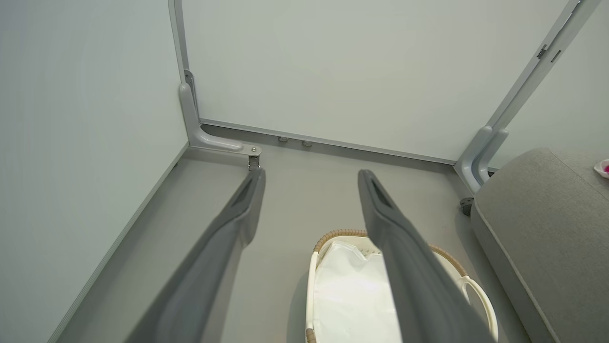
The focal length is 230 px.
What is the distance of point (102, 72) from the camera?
1.084 feet

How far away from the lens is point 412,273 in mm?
62

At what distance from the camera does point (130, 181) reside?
44.0 cm

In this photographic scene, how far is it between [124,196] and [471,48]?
0.890m

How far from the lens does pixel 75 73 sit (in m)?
0.287

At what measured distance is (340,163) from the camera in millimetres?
842

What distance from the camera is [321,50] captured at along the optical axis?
2.050 ft

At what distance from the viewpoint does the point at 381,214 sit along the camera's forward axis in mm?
80

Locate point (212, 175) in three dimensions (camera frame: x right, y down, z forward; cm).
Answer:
(-27.5, 3.6, 69.8)

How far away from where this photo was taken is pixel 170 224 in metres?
0.559

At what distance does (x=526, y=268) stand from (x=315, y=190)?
1.714 feet

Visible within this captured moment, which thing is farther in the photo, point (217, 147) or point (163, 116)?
point (217, 147)

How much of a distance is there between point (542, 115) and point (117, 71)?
3.710 feet

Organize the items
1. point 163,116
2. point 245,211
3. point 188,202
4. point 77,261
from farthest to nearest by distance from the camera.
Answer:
point 188,202 > point 163,116 > point 77,261 > point 245,211

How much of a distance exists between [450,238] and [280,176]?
0.535m

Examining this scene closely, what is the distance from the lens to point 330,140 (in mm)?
807

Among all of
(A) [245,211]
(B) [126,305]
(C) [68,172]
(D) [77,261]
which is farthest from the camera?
(B) [126,305]

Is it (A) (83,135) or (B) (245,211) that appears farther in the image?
(A) (83,135)

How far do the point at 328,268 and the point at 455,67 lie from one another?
2.081ft

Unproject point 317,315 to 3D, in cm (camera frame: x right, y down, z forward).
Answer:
(2.3, 26.0, 39.1)

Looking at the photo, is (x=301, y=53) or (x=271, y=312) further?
(x=301, y=53)

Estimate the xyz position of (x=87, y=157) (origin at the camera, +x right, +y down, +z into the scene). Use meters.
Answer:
(-0.320, -0.008, 0.331)

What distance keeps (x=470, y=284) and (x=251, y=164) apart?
0.586 meters
